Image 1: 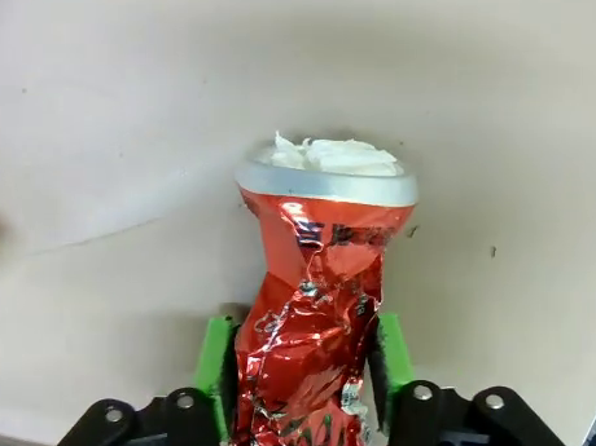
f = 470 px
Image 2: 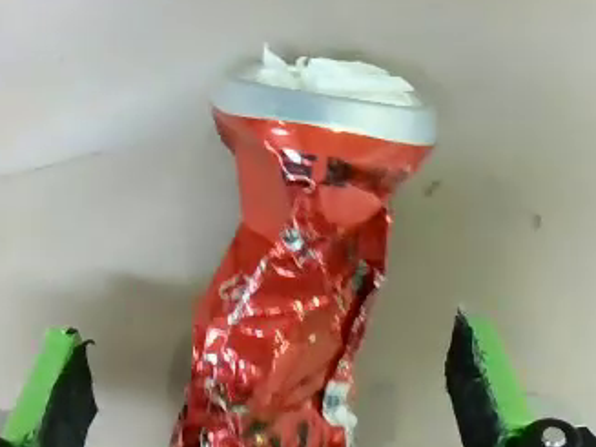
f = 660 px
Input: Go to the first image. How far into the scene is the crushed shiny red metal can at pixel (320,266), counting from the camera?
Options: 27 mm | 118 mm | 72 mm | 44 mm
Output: 118 mm
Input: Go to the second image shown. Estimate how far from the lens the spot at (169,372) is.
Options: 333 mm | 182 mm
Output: 182 mm
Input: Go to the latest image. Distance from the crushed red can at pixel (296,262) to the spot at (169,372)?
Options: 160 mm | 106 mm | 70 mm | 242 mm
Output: 70 mm
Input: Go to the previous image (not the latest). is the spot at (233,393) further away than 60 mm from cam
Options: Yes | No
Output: Yes
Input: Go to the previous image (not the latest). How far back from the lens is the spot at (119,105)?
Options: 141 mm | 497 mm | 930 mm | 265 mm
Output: 141 mm
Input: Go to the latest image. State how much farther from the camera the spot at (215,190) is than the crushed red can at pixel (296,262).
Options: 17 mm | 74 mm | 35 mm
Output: 35 mm
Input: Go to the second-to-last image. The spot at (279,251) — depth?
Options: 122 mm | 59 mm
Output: 122 mm
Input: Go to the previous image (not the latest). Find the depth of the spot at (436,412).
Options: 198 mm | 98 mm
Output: 98 mm
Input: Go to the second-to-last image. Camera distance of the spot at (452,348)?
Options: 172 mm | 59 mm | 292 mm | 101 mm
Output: 172 mm
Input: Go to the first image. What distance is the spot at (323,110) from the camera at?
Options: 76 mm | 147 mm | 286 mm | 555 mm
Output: 147 mm
